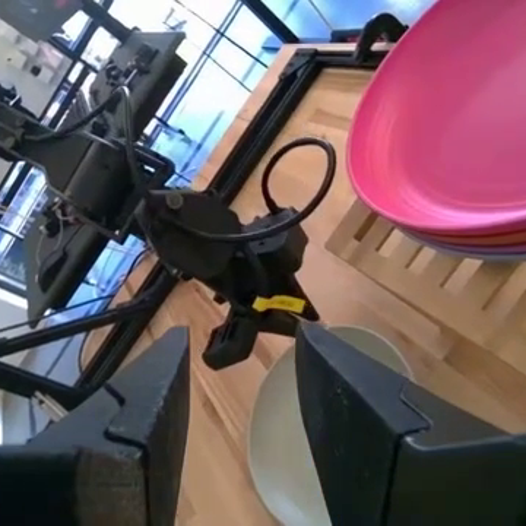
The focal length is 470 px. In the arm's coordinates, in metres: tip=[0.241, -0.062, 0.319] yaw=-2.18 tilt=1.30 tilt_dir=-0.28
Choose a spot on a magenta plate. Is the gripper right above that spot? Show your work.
Magenta plate: pixel (512, 119)
Where the gripper would land: right of the picture
Gap right in the picture ≈ 0.077 m (measured in the arm's xy plane; from this camera angle, the point appears left of the landing spot)
Gap up in the picture ≈ 0.153 m
Picture right, in the arm's axes = (cos(yaw), sin(yaw)) = (cos(-2.18), sin(-2.18)) = (-0.572, -0.820)
Picture up, in the arm's axes = (-sin(yaw), cos(yaw)) = (0.820, -0.572)
Move = gap right · picture right + gap up · picture up = 0.077 · (-0.572, -0.820) + 0.153 · (0.820, -0.572) = (0.081, -0.151) m
New position = tip + move = (0.241, -0.062) + (0.081, -0.151) = (0.322, -0.213) m
Distance to move = √(0.081² + (-0.151)²) = 0.171 m
Lined up (within 0.02 m)? 0.171 ≥ 0.02, so no
